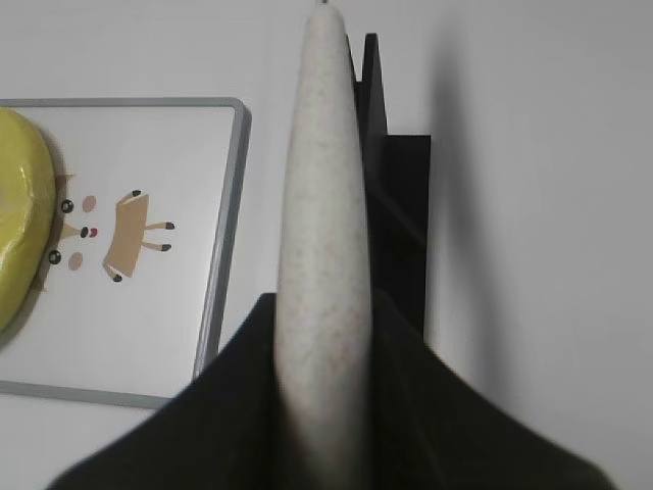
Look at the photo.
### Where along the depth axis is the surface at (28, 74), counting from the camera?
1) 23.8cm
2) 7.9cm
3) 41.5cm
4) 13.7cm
3)

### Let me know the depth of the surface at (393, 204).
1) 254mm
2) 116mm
1)

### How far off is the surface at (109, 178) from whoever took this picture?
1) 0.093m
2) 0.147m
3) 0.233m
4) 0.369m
4)

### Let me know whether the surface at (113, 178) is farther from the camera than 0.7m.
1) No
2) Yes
1)

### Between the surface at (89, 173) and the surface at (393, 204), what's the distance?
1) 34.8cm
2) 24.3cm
2)

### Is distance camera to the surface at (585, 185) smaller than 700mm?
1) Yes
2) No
1)

